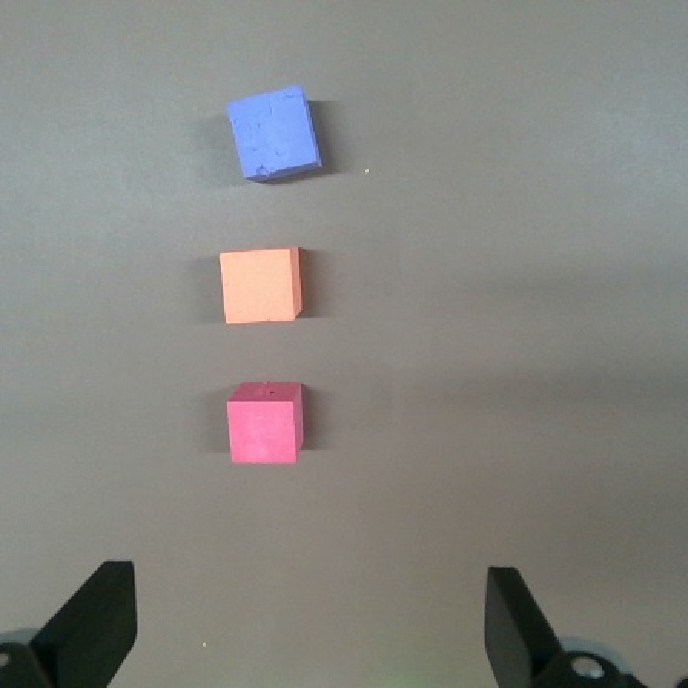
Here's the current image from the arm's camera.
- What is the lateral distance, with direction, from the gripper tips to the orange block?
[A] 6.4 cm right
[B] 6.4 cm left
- B
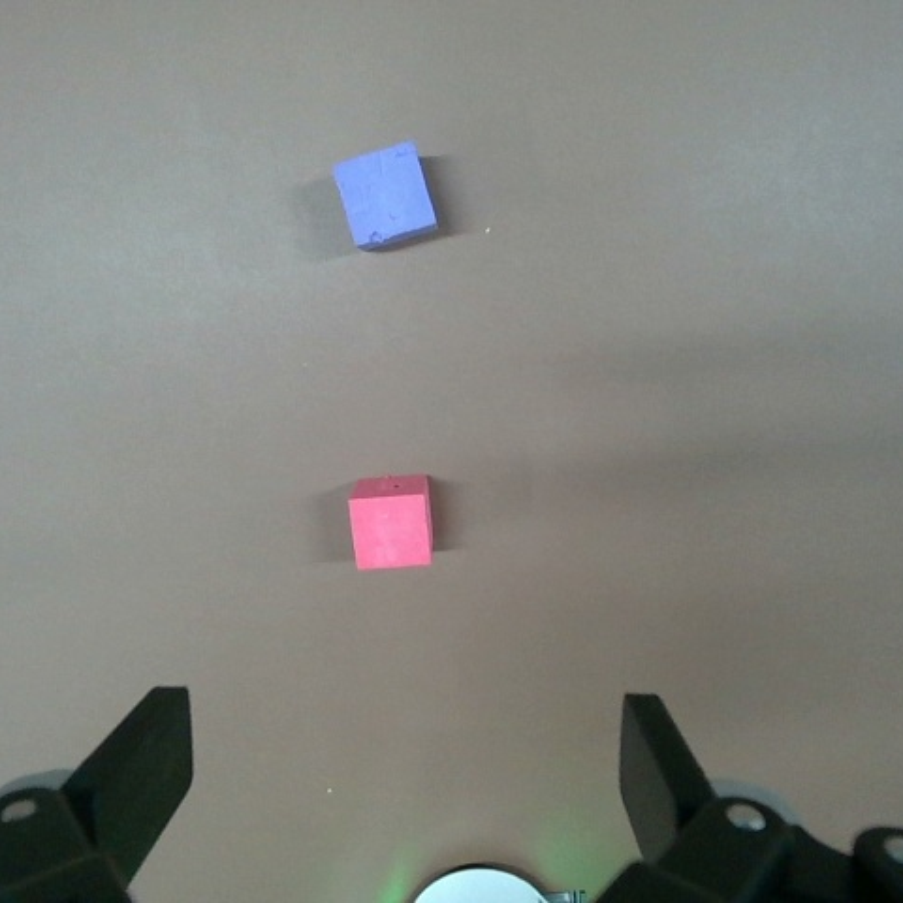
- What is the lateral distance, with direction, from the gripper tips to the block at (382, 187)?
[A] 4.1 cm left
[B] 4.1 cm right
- A
